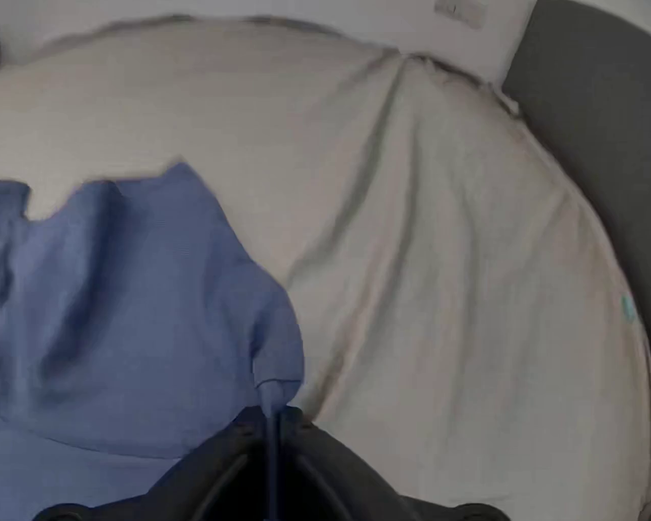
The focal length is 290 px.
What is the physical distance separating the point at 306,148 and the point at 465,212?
17.1 cm

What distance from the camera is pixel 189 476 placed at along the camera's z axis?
0.055 meters

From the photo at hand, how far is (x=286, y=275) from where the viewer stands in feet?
0.584

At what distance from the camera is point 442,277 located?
21.5 cm

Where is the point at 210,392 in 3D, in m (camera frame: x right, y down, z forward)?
(-0.055, 0.064, 0.122)

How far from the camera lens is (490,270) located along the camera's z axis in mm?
239

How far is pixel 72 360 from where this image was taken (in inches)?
4.22

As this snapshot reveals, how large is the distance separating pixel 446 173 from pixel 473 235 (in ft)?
0.307

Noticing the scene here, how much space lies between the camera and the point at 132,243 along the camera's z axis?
15.4 cm

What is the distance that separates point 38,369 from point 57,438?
41 mm

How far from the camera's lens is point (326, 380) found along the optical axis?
14.6cm

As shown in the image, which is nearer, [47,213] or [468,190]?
[47,213]

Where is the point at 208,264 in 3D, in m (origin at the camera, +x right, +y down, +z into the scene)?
(-0.068, 0.002, 0.159)

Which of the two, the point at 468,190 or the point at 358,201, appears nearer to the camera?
the point at 358,201

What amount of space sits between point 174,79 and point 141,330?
382mm

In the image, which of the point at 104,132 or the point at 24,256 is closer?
the point at 24,256

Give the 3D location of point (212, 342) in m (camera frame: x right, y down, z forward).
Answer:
(-0.057, 0.042, 0.135)

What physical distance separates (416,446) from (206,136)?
11.86 inches

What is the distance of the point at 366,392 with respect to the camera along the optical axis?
0.149 m

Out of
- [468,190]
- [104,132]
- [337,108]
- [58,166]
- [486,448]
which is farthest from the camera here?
[337,108]

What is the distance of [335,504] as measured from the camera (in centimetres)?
5.3

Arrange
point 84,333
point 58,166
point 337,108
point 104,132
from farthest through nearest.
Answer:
point 337,108
point 104,132
point 58,166
point 84,333

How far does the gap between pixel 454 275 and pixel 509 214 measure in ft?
0.552
